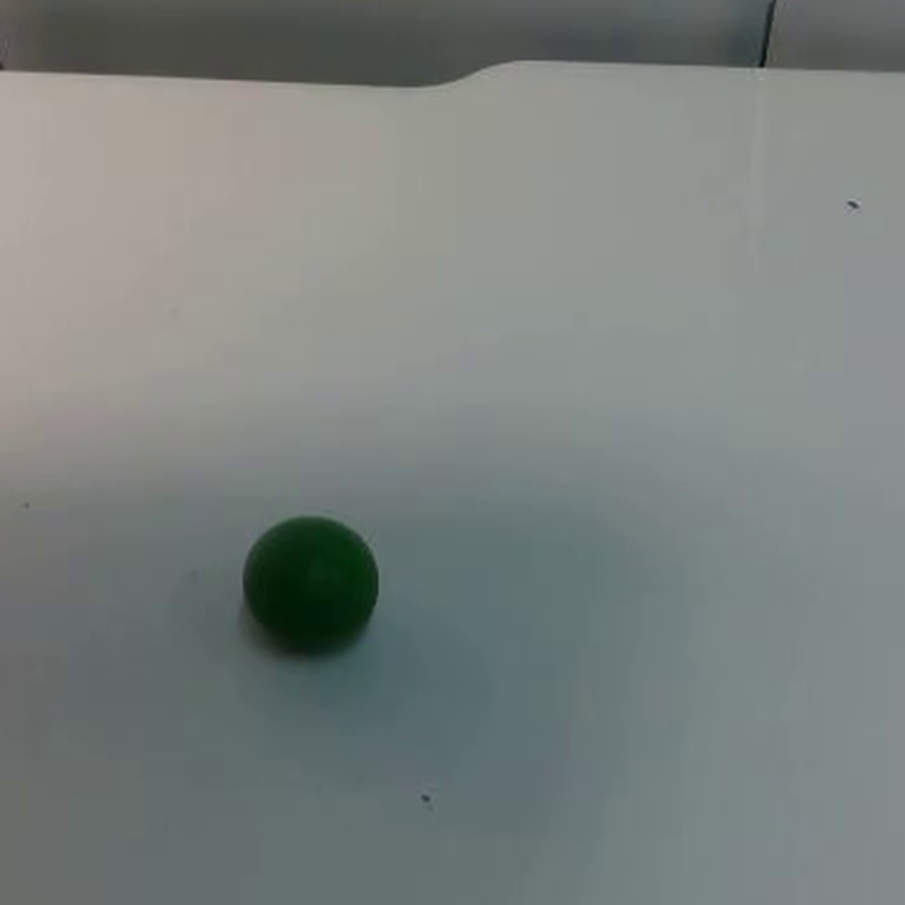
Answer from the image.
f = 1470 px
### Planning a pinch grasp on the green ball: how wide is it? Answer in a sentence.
It measures about 1.7 inches.

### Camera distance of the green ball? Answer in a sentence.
The camera is 18.5 inches from the green ball.

